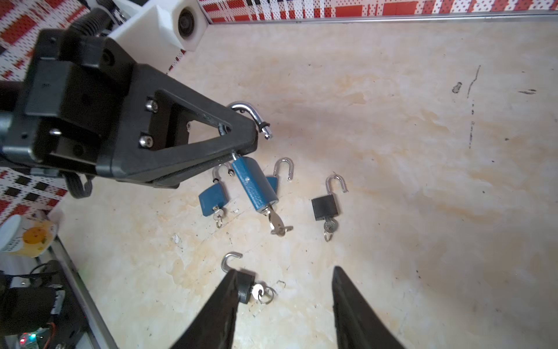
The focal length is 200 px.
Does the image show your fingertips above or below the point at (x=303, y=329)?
The fingertips appear above the point at (x=303, y=329) in the image.
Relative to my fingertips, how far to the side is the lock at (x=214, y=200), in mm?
That's 113 millimeters to the left.
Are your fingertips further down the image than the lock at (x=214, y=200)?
Yes.
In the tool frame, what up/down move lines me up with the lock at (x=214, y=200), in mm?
It's 104 millimeters down in the gripper's frame.
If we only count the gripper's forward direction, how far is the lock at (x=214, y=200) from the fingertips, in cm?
Something like 21 centimeters.
